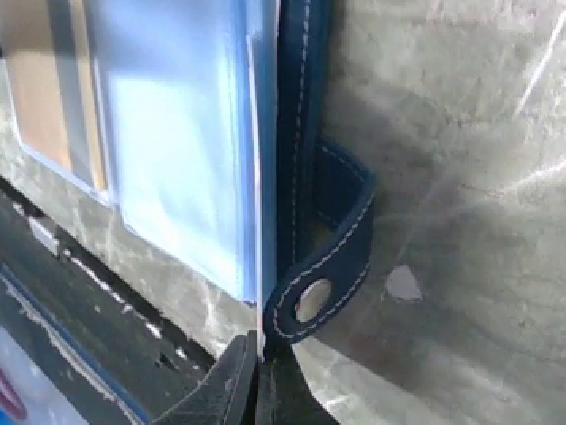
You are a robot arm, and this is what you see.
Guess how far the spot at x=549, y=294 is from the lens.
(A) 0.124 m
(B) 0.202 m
A
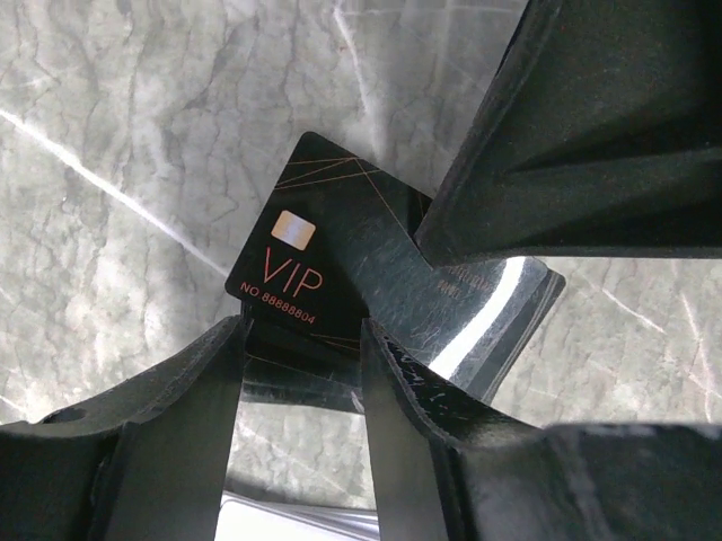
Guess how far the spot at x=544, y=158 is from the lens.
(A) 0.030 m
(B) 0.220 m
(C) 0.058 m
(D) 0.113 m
D
